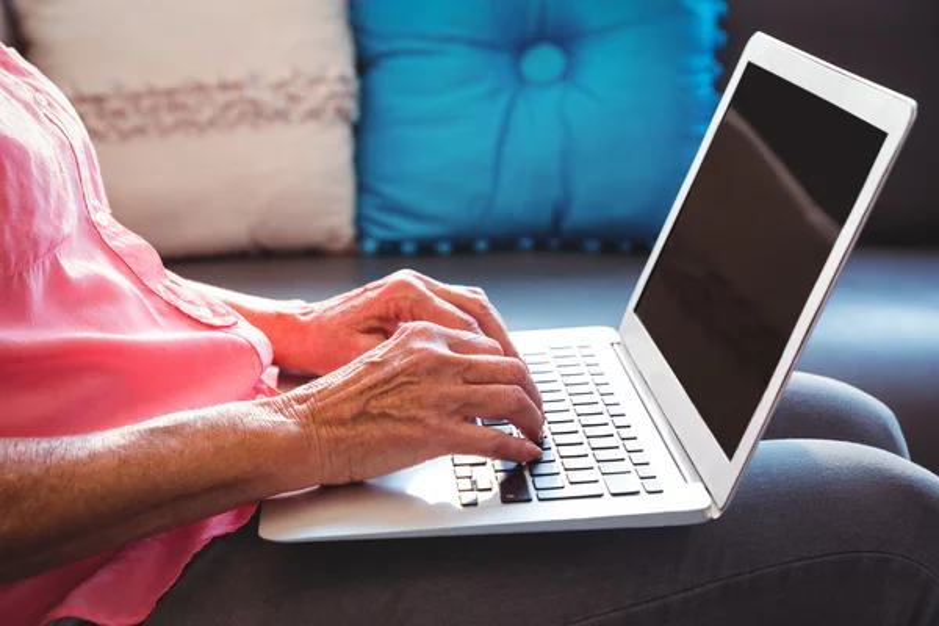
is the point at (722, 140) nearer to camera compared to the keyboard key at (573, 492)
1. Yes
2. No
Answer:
2. No
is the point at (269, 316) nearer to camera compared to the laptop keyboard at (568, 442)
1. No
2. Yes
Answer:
1. No
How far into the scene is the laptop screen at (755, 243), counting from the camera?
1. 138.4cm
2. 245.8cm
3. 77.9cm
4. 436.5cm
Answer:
3. 77.9cm
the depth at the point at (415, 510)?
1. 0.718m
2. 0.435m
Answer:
1. 0.718m
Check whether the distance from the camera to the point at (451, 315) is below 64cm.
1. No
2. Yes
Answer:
1. No
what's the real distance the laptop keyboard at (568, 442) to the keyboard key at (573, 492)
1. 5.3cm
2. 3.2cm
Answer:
1. 5.3cm
